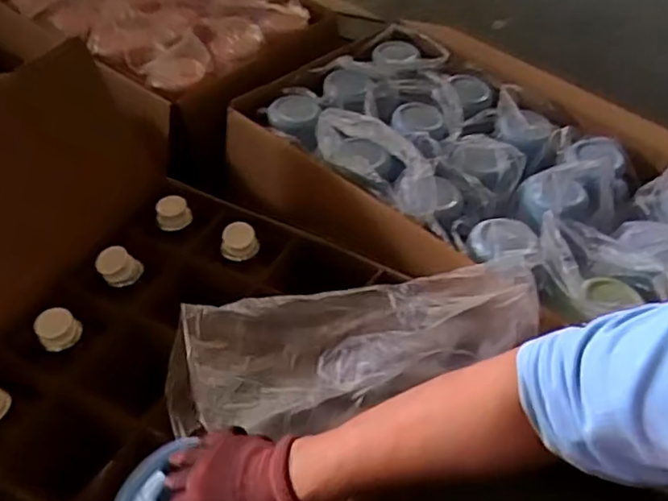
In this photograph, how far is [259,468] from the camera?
1.619 feet

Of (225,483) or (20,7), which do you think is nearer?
(225,483)

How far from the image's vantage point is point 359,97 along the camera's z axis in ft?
3.30

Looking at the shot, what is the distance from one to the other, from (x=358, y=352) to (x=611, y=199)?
1.558 ft

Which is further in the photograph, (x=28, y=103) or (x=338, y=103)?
(x=338, y=103)

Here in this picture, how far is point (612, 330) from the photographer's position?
350mm

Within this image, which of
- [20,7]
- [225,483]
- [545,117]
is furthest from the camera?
[20,7]

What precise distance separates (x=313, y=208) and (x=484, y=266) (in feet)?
1.06

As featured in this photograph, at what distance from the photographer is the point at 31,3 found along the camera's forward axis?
3.756 ft

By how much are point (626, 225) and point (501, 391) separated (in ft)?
1.77

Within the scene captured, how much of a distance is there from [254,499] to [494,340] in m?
0.33

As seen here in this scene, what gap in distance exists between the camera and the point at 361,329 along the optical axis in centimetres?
71.3

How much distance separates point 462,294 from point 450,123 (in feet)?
1.12

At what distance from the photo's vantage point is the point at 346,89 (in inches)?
40.11

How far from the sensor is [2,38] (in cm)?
124.7

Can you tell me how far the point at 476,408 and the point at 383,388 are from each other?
0.26 m

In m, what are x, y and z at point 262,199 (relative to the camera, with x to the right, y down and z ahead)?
(-0.118, -0.084, 1.028)

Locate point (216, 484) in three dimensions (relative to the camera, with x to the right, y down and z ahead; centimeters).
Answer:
(-8.9, 17.8, 47.4)

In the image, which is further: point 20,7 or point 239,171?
point 20,7

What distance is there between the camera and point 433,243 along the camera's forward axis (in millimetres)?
824

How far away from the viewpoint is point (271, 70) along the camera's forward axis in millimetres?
1257

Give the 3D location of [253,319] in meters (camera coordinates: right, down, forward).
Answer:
(-0.090, 0.077, 0.701)

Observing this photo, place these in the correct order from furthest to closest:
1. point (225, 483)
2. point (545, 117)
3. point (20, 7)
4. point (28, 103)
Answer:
1. point (20, 7)
2. point (545, 117)
3. point (28, 103)
4. point (225, 483)
